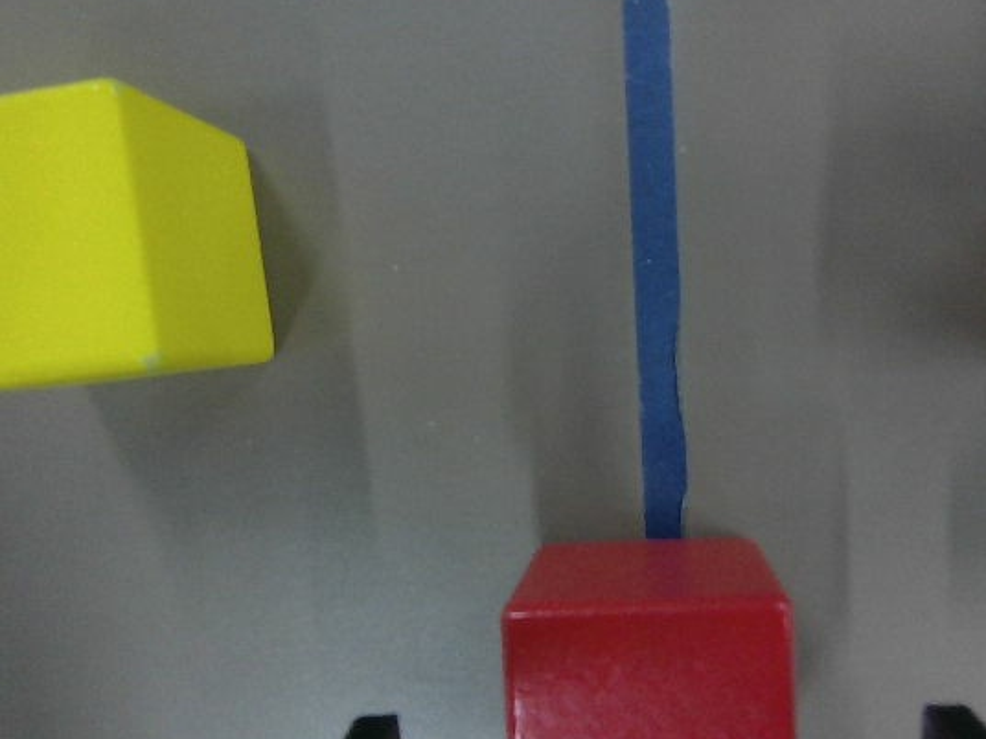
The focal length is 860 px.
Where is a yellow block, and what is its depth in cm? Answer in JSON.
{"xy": [133, 278], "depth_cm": 14.6}
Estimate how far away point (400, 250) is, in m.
0.191
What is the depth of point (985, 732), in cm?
13.2
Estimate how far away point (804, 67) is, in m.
0.182
